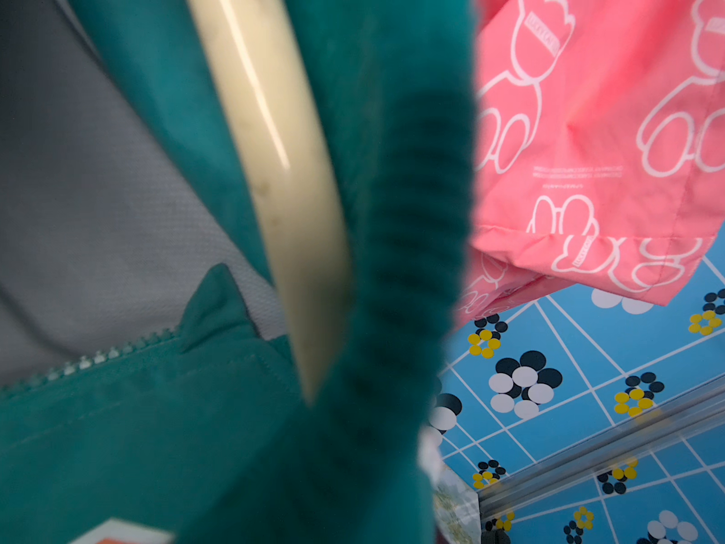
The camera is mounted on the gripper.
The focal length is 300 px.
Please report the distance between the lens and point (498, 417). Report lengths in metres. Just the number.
0.585
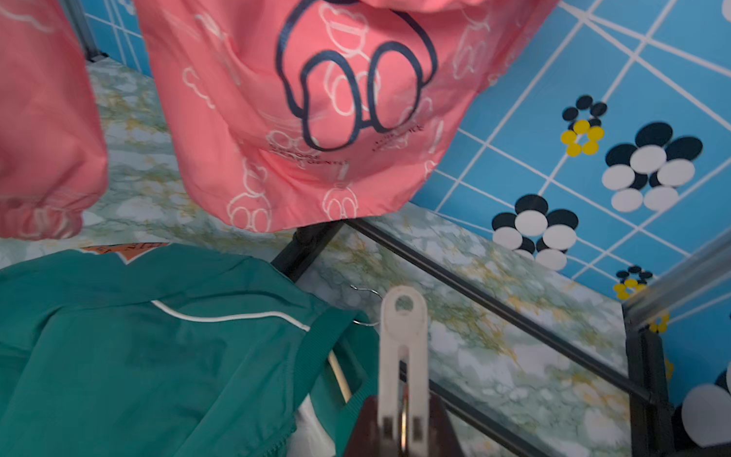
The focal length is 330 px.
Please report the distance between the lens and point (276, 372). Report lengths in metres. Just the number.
0.274
